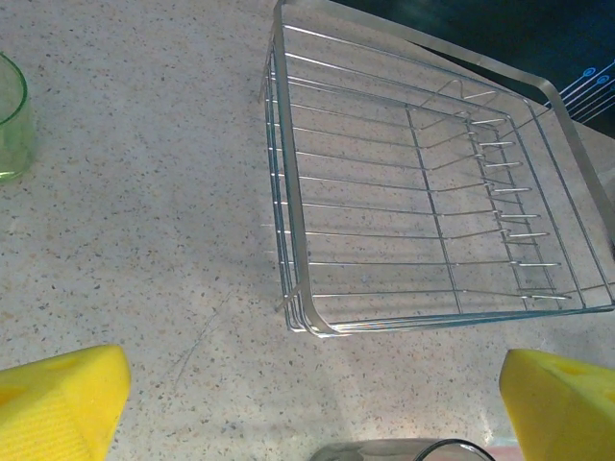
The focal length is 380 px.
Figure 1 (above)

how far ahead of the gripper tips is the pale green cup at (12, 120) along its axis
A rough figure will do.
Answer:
17 cm
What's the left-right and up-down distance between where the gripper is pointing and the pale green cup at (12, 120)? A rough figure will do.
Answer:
left by 19 cm, up by 3 cm
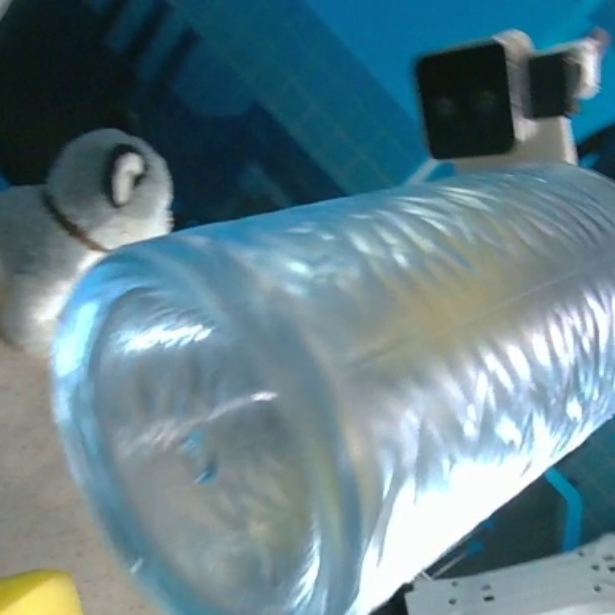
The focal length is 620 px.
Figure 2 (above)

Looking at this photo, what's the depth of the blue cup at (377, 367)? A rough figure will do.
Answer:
9 cm
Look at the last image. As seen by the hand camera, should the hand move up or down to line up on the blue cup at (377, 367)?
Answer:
up
